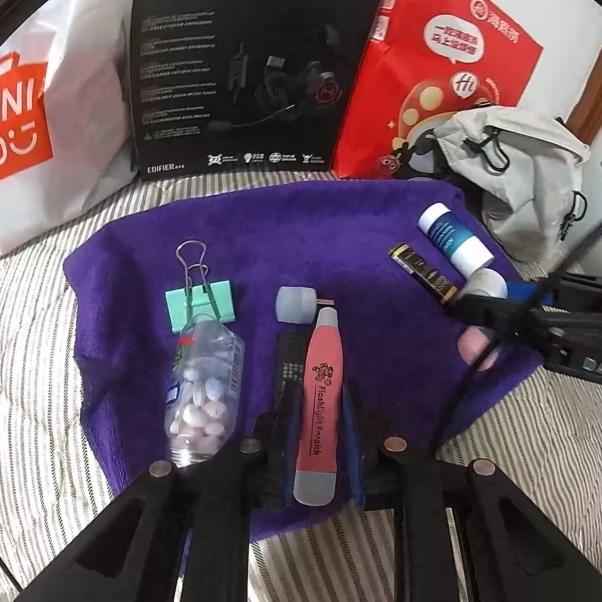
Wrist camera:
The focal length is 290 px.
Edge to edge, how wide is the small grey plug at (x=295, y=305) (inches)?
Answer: about 1.0 in
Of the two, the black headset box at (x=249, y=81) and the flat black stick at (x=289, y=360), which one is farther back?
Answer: the black headset box
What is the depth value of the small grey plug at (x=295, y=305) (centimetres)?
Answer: about 17.2 cm
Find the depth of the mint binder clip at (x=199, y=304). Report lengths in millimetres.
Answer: about 166 mm
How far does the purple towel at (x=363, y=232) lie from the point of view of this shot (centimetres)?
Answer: about 25.1 cm
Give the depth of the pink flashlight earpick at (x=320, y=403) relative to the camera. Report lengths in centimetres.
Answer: about 11.4 cm
